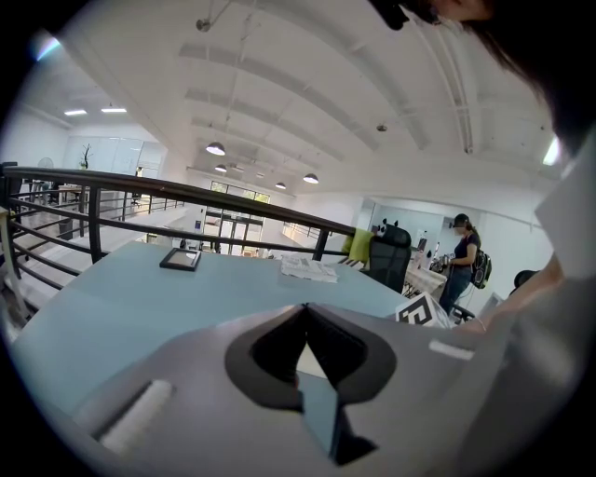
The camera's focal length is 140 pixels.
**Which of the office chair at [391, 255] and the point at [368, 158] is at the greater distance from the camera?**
The point at [368, 158] is further.

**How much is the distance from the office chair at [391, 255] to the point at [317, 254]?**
I'd say 2.3 ft.

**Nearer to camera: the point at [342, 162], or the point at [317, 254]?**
Looks like the point at [317, 254].

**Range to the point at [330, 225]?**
The camera is 3.1 ft from the point at [330, 225].

